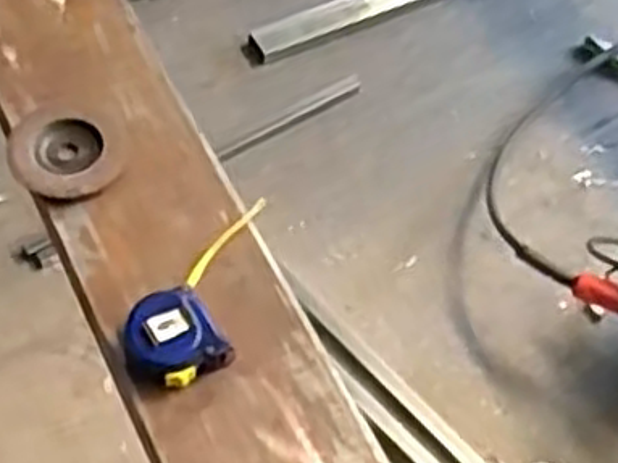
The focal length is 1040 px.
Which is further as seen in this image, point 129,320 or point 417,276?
point 417,276

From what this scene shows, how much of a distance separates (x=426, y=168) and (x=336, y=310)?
30.4 centimetres

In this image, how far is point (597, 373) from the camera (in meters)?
1.53

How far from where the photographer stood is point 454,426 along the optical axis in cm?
148.9

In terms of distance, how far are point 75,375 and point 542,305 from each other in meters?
0.70

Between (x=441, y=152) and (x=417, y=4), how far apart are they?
12.27 inches

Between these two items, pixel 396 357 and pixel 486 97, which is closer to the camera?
pixel 396 357

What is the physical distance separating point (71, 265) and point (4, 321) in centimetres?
72.9

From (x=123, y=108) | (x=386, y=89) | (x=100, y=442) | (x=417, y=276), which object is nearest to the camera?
(x=123, y=108)

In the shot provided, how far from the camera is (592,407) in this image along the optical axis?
1.49 meters

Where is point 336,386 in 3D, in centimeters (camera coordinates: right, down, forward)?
(2.0, 11.4, 76.6)

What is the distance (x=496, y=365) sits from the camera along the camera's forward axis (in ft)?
5.04

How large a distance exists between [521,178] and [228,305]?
1000mm

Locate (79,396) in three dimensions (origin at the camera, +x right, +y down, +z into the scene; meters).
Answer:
(-0.321, 0.230, 1.444)

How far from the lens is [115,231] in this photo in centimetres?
81.8

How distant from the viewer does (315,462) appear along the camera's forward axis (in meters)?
0.74

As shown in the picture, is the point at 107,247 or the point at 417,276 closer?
the point at 107,247

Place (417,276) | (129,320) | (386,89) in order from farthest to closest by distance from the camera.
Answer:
1. (386,89)
2. (417,276)
3. (129,320)

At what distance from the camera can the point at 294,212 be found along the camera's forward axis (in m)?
1.63

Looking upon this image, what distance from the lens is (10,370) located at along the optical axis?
145.0 centimetres

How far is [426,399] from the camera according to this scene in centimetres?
151.2

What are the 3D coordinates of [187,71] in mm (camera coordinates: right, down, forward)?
(-201, -266, 1719)

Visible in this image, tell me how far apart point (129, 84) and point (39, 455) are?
0.68 meters
